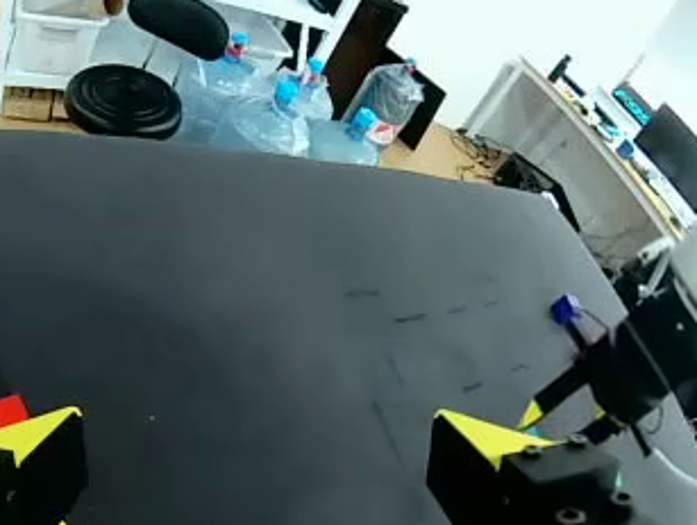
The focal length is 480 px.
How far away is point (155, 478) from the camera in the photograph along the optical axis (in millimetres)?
241

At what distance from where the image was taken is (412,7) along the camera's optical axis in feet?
7.198

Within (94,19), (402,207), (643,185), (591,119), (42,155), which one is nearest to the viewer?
(42,155)

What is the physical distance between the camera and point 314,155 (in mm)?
1355

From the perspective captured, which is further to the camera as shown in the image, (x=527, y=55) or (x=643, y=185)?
(x=527, y=55)

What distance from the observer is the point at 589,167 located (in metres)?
2.886

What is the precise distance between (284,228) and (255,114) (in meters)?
0.920

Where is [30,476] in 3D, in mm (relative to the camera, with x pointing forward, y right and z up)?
(67, -56, -41)

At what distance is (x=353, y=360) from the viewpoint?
382mm

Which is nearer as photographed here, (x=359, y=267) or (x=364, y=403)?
(x=364, y=403)

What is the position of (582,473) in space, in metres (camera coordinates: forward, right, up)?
(0.073, 0.044, -0.038)

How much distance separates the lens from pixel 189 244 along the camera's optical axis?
365 millimetres

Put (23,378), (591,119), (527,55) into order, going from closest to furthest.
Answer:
(23,378) → (591,119) → (527,55)

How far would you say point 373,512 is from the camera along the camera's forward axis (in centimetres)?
30.4

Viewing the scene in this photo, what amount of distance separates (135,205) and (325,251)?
179 millimetres

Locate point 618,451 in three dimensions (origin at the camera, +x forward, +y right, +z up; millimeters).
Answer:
(514, 360, -240)

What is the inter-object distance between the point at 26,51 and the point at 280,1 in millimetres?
856

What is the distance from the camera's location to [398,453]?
1.139 feet

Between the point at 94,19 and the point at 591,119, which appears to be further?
the point at 591,119

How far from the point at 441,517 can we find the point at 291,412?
14.7 centimetres

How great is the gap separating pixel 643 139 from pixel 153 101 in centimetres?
269.2

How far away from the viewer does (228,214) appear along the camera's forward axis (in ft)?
1.345

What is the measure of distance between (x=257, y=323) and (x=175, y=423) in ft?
0.348
